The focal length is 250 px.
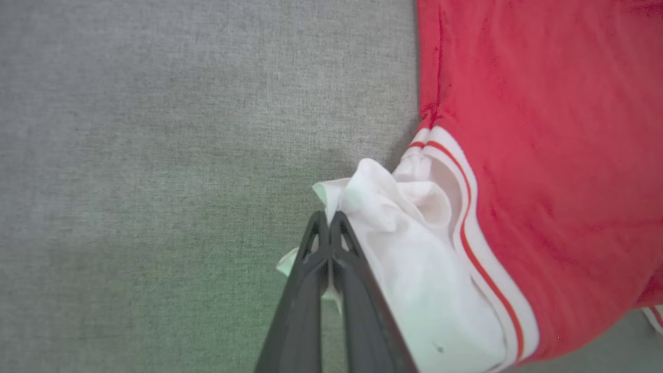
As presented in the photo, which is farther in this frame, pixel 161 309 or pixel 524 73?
pixel 524 73

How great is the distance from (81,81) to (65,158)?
0.038 meters

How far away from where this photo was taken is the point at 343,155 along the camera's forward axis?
0.431 ft

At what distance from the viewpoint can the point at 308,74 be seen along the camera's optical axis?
0.133 meters

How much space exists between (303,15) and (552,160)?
0.176 meters

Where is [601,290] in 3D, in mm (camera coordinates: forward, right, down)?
(151, 170, 72)

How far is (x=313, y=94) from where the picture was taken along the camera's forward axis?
13.2cm

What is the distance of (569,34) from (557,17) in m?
0.016

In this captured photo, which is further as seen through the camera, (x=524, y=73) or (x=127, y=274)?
(x=524, y=73)

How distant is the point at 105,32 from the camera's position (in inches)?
4.83

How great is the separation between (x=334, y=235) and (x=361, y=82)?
0.292 feet

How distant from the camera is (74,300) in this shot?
107mm

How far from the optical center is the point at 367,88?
0.452 feet

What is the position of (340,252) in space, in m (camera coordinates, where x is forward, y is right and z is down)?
(0.078, 0.002, 0.023)

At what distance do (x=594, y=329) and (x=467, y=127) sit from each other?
15.0 centimetres

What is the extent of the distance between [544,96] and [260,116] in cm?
18.2

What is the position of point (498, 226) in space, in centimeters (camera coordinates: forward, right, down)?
(14.5, 9.5, 2.8)

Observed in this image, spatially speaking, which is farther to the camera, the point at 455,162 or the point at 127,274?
the point at 455,162

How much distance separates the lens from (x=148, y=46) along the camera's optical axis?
12.4cm

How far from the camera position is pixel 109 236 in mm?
110

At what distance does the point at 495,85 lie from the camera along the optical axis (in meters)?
0.157
